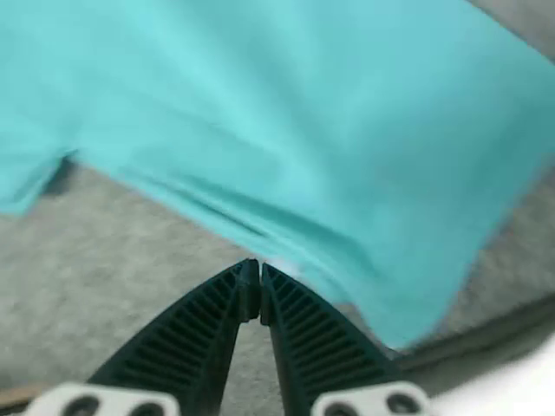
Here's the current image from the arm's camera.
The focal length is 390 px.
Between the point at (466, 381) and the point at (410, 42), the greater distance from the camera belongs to the point at (466, 381).
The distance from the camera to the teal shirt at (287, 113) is 181 mm.
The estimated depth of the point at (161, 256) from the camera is 211 mm.
